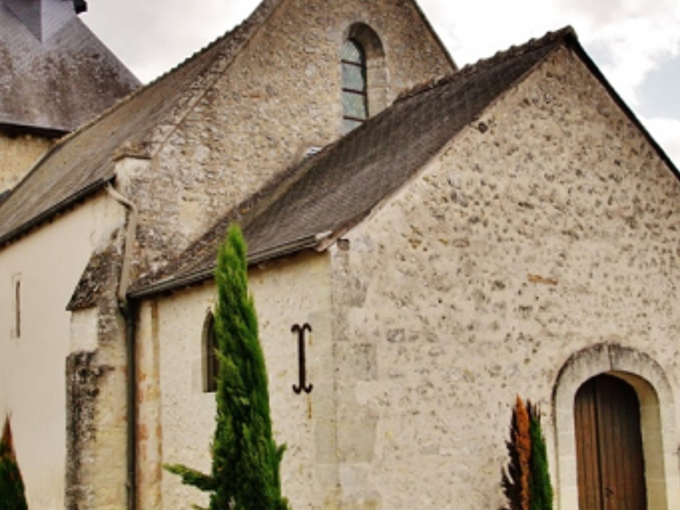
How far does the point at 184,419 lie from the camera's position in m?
12.7

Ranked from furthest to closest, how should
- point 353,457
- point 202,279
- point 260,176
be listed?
point 260,176
point 202,279
point 353,457

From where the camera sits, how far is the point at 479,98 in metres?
12.3

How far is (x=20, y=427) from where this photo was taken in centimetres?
1605

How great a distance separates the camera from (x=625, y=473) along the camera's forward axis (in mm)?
12679

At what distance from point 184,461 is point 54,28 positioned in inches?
682

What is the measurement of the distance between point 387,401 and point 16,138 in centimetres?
1635

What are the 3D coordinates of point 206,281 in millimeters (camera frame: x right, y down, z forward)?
(-1505, 299, 12095)

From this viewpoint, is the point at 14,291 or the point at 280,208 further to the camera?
the point at 14,291

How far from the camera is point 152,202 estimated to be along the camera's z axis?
13955 millimetres

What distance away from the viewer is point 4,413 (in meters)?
16.7

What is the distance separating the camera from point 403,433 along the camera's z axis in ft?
34.3

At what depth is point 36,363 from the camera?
15.6m

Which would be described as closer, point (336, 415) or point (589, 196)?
point (336, 415)

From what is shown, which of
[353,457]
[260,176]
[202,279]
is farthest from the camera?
[260,176]

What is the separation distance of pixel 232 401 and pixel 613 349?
4.65m

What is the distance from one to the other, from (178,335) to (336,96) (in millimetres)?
5148

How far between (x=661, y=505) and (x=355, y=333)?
4703 millimetres

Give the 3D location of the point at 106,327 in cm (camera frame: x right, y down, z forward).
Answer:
(-292, 91, 1345)

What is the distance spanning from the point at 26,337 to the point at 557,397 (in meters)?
8.31

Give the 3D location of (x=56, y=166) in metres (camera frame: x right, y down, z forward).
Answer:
(-5.52, -1.73, 20.71)

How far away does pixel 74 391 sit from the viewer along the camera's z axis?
1326cm

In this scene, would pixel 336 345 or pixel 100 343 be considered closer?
pixel 336 345
